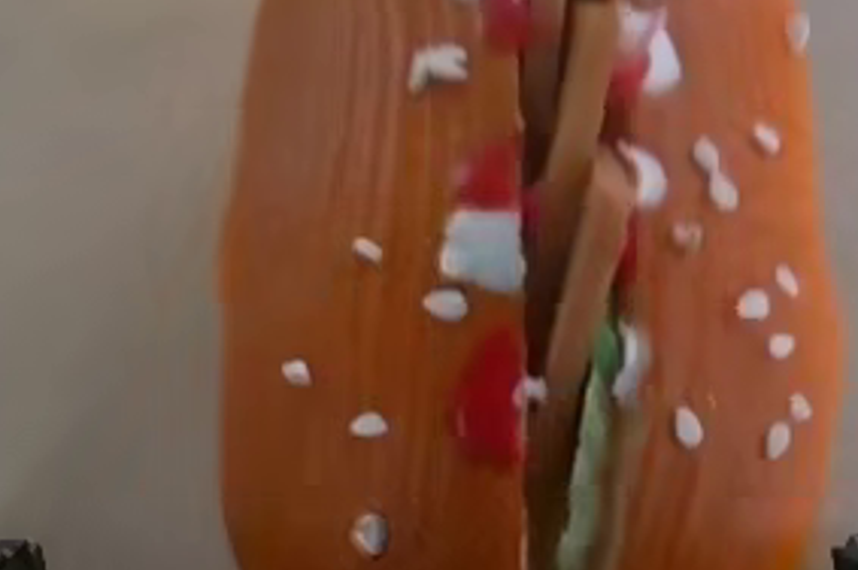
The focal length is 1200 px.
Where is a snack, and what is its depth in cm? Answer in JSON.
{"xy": [526, 274], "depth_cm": 8.0}
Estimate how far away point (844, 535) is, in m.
0.101
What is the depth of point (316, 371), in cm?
8.0
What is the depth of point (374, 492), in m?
0.077
